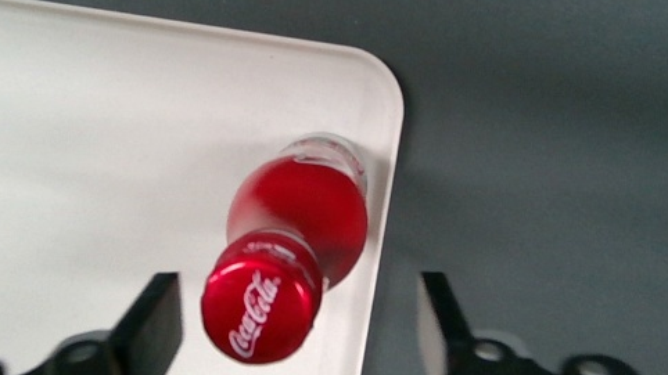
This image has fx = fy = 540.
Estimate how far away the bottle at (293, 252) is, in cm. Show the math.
Actual size ≈ 4.2 cm
Endpoints: (230, 211), (338, 281)
Size in the image = sqrt((338 - 230)^2 + (281 - 211)^2) = 129 px
Depth = focal length * actual size / size in the image = 540 * 4.2 / 129 = 17.6 cm
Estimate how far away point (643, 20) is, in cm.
29.5
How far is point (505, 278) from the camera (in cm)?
30.3
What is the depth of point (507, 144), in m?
0.300
